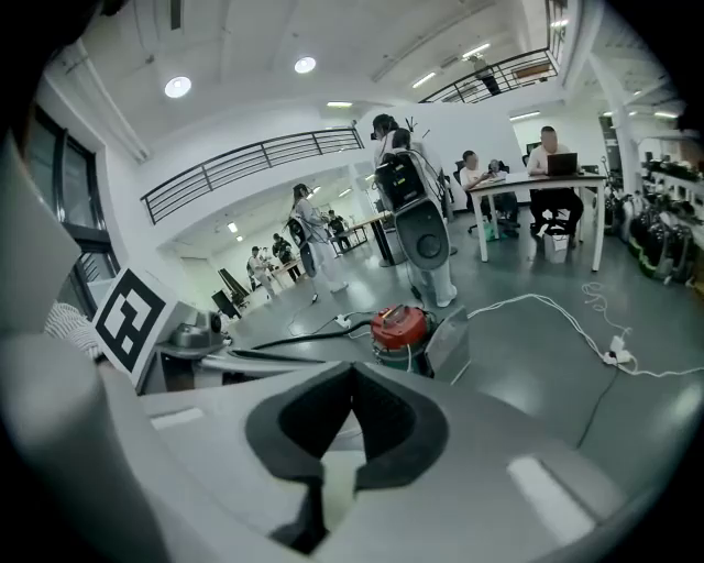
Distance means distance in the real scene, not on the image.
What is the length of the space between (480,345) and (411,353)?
54.6 centimetres

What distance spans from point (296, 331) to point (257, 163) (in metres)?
3.860

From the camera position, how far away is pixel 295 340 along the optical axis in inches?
65.42

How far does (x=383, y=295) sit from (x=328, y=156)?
13.987 ft

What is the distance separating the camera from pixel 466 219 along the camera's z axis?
9.786 feet

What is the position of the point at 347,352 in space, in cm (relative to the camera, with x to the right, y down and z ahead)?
(-4.5, 56.2, 122.7)

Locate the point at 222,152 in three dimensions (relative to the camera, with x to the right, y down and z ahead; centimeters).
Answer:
(-289.6, -285.1, 256.9)

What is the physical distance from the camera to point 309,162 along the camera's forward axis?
12.160 ft

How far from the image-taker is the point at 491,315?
927 millimetres

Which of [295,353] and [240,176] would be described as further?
[240,176]

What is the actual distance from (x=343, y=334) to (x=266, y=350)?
0.994 m

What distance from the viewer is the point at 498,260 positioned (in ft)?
4.591

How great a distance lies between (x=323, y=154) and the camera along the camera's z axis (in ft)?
12.654

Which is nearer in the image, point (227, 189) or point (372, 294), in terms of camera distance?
point (372, 294)

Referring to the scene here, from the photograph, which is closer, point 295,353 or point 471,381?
point 471,381

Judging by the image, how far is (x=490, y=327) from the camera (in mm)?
860

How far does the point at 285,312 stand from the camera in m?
2.539

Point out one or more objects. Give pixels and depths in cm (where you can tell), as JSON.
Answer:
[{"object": "vacuum", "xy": [398, 327], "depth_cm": 64.7}, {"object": "person", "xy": [411, 209]}]
